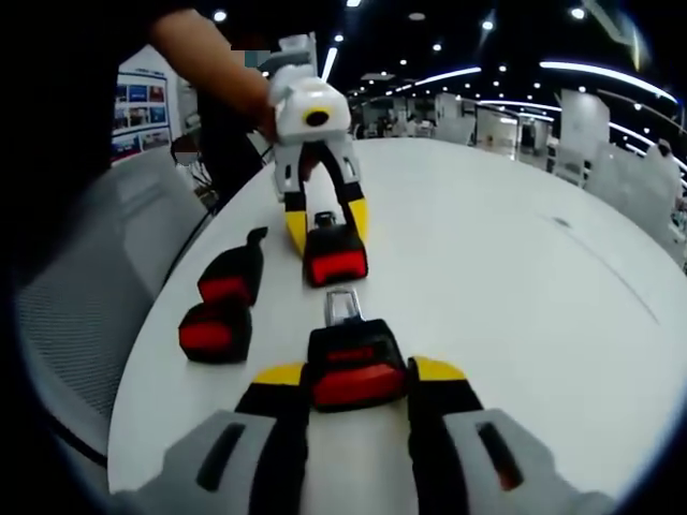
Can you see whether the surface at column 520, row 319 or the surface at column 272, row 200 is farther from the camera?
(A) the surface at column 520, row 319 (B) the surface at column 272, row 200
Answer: B
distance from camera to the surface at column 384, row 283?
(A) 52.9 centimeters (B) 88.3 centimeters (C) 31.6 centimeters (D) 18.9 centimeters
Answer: D
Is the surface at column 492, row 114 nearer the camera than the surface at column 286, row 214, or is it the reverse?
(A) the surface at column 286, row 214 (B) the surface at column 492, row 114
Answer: A
